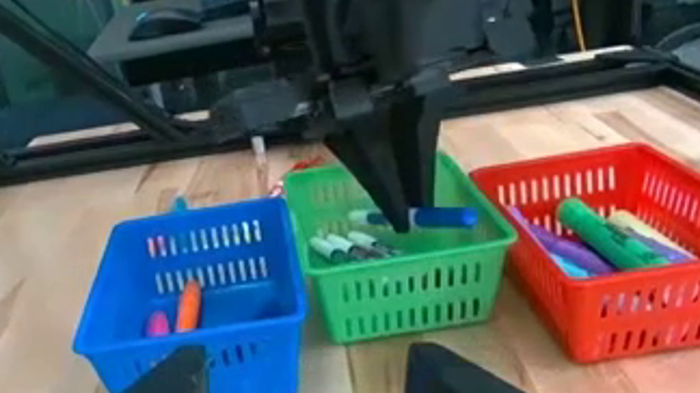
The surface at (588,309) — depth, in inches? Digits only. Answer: 13
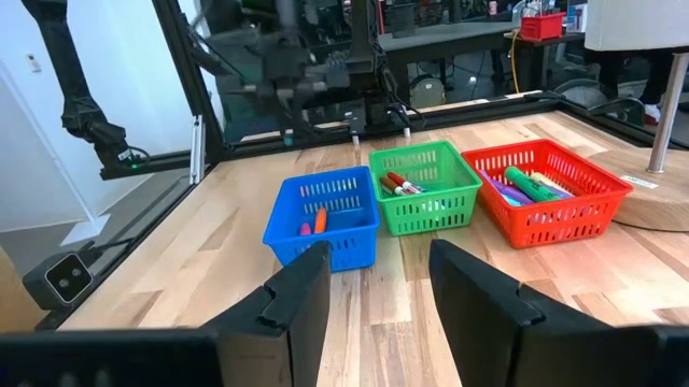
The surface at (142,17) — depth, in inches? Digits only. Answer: 102
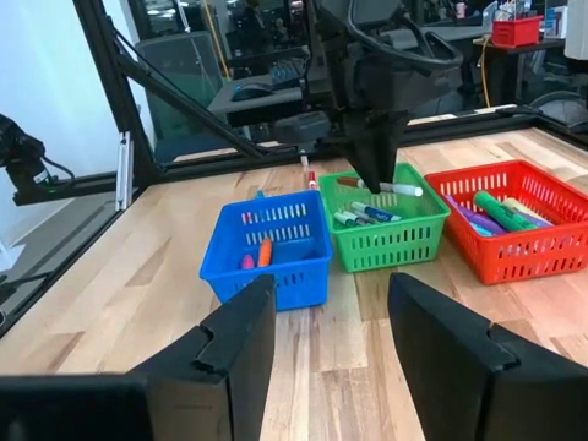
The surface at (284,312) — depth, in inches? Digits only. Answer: 14
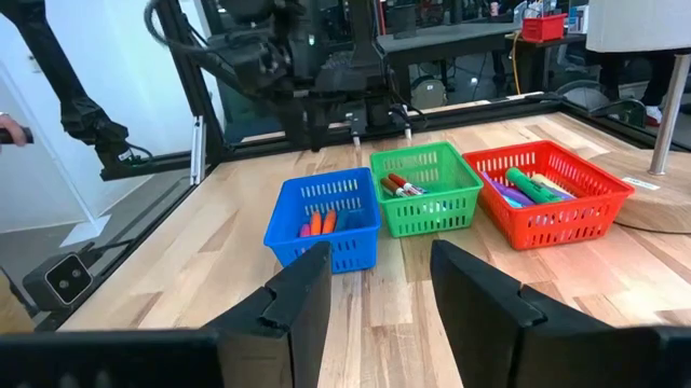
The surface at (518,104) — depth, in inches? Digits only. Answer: 29
